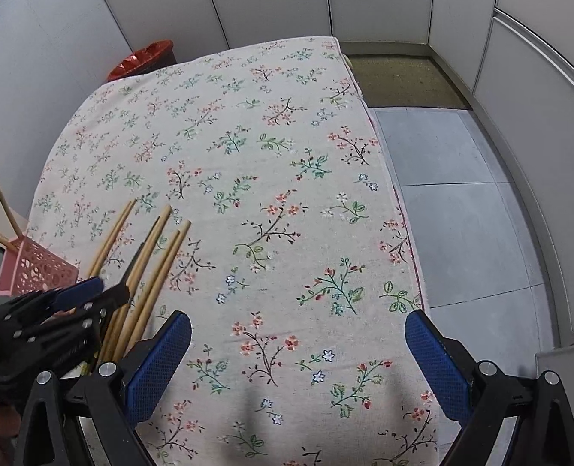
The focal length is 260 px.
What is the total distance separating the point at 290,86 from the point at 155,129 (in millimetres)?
214

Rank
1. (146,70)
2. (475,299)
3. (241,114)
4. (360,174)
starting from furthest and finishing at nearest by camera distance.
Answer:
(146,70) → (475,299) → (241,114) → (360,174)

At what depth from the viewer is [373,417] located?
148mm

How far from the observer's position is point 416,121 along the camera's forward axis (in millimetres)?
679

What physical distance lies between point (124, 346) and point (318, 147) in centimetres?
29.0

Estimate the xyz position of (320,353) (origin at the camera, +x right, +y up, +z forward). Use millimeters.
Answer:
(24, -89, 180)

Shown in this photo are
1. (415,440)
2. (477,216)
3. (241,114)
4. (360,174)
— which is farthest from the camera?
(477,216)

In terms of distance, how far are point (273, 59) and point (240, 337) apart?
416mm

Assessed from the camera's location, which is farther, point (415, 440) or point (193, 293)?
point (193, 293)

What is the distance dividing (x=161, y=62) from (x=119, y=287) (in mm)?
814

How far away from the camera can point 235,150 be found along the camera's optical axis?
294 mm

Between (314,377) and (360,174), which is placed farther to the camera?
(360,174)

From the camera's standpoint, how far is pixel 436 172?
591 millimetres

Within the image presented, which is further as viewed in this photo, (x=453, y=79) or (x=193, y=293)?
(x=453, y=79)

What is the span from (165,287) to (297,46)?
1.429ft

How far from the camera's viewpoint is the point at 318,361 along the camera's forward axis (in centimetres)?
17.8

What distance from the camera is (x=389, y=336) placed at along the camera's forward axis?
6.84 inches

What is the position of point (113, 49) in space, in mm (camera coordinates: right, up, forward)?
(-670, 701, 659)

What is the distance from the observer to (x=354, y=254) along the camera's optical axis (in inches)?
8.24

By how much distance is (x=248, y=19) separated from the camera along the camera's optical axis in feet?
2.393

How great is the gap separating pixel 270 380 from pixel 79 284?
0.618ft

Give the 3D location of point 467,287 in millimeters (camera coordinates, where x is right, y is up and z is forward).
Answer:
(381, -114, 458)

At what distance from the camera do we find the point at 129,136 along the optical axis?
1.195ft
